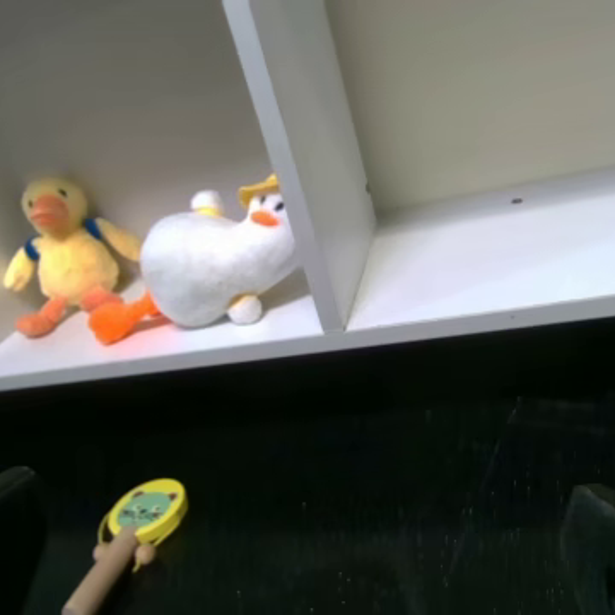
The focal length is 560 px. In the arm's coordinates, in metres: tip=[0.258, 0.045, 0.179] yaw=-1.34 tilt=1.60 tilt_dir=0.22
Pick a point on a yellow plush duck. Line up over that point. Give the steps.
Yellow plush duck: at (69, 257)
Where the gripper would land: below the image
Offset right in the image ≈ -0.225 m
Offset up in the image ≈ 0.352 m
Image right, in the arm's axes = (cos(yaw), sin(yaw)) = (cos(-1.34), sin(-1.34)) = (0.229, -0.973)
Image up, in the arm's axes = (-sin(yaw), cos(yaw)) = (0.973, 0.229)
Move = offset right · image right + offset up · image up = -0.225 · (0.229, -0.973) + 0.352 · (0.973, 0.229) = (0.291, 0.300) m
Goal = tip + move = (0.258, 0.045) + (0.291, 0.300) = (0.549, 0.345) m
Length of the move = √(0.291² + 0.300²) = 0.418 m
Lined up already (within 0.02 m)? 0.418 ≥ 0.02, so no
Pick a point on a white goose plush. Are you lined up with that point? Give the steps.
White goose plush: at (217, 258)
Where the gripper would land: below the image
Offset right in the image ≈ -0.077 m
Offset up in the image ≈ 0.252 m
Image right, in the arm's axes = (cos(yaw), sin(yaw)) = (cos(-1.34), sin(-1.34)) = (0.229, -0.973)
Image up, in the arm's axes = (-sin(yaw), cos(yaw)) = (0.973, 0.229)
Move = offset right · image right + offset up · image up = -0.077 · (0.229, -0.973) + 0.252 · (0.973, 0.229) = (0.228, 0.133) m
Goal = tip + move = (0.258, 0.045) + (0.228, 0.133) = (0.486, 0.178) m
Length of the move = √(0.228² + 0.133²) = 0.264 m
Lined up (within 0.02 m)? 0.264 ≥ 0.02, so no
